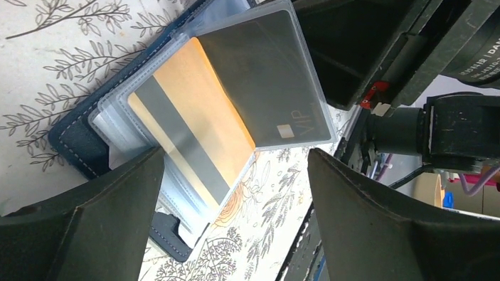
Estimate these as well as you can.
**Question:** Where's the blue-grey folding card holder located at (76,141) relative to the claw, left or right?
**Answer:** left

